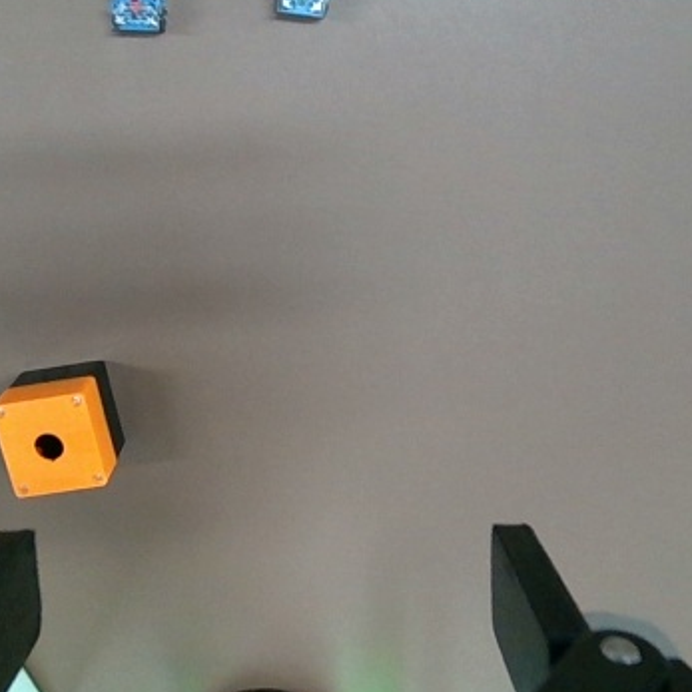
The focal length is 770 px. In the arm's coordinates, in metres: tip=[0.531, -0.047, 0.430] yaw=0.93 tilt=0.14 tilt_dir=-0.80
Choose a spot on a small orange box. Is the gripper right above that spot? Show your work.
Small orange box: at (56, 421)
Going straight down, the gripper lands at: (308, 193)
Error right in the image ≈ -0.184 m
Error up in the image ≈ -0.158 m
Image right, in the arm's axes = (cos(yaw), sin(yaw)) = (cos(0.93), sin(0.93)) = (0.598, 0.802)
Image up, in the arm's axes = (-sin(yaw), cos(yaw)) = (-0.802, 0.598)
Move = error right × image right + error up × image up = -0.184 × (0.598, 0.802) + (-0.158) × (-0.802, 0.598) = (0.017, -0.242) m
Goal = tip + move = (0.531, -0.047) + (0.017, -0.242) = (0.548, -0.289) m
Length of the move = √(0.017² + (-0.242)²) = 0.243 m
Lined up (within 0.02 m)? 0.243 ≥ 0.02, so no
